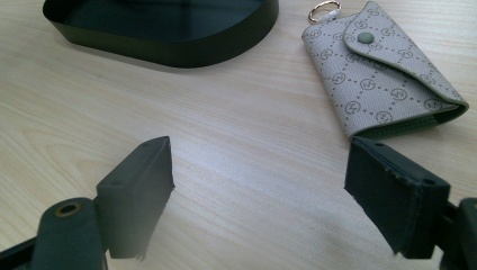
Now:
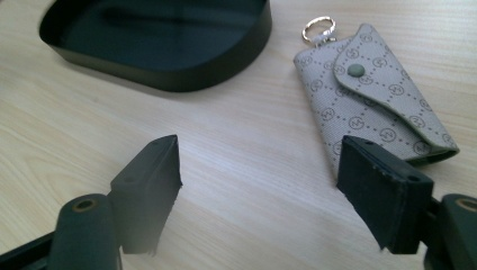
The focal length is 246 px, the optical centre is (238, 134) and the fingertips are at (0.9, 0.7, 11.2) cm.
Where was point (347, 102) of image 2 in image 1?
[358, 66]
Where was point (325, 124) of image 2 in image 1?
[337, 87]
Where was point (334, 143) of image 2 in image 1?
[346, 103]
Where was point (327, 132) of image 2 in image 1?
[339, 94]
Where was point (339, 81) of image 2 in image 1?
[349, 47]
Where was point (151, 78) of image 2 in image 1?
[156, 52]
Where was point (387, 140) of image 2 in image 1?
[398, 98]
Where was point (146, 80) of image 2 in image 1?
[152, 56]
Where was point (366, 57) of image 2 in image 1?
[374, 28]
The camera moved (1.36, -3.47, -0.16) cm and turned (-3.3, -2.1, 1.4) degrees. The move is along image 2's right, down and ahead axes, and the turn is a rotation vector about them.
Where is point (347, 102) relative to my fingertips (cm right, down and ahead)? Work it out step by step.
In image 1: (358, 66)
Lens distortion: small
Corrected for the turn = (358, 66) rotated by (3.3, 2.1, -1.4) degrees = (370, 46)
Parallax in y = 46 - 102 = -56 px
Pixels from centre = 46 - 134 = -88 px
Depth = (focal length · move down - pixels from centre · move ahead) / parallax = (246 · (-3.47) - (-88) · (-0.16)) / (-56) = (-853.62 - 14.08) / (-56) = -867.7 / (-56) = 15.5 cm
Right of the camera ≈ 7.0 cm
Down from the camera ≈ -2.1 cm
From the fingertips = (right, down, depth) - fingertips = (7.0, -2.1, 15.5) - (0.9, 0.7, 11.2) = (6.1, -2.8, 4.3) cm
Is that point where the fingertips would close? no
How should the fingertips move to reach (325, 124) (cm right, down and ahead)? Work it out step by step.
In image 1: (337, 87)
Lens distortion: small
Corrected for the turn = (337, 87) rotated by (3.3, 2.1, -1.4) degrees = (348, 69)
Parallax in y = 69 - 124 = -55 px
Pixels from centre = 69 - 134 = -65 px
Depth = (focal length · move down - pixels from centre · move ahead) / parallax = (246 · (-3.47) - (-65) · (-0.16)) / (-55) = (-853.62 - 10.4) / (-55) = -864.02 / (-55) = 15.7 cm
Right of the camera = (x - centre x) · depth / focal length = (325 - 238) · 15.7 / 246 = 5.6 cm
Down from the camera = (y - centre y) · depth / focal length = (124 - 134) · 15.7 / 246 = -0.6 cm
From the fingertips = (right, down, depth) - fingertips = (5.6, -0.6, 15.7) - (0.9, 0.7, 11.2) = (4.7, -1.3, 4.5) cm
Is that point where the fingertips would close? no
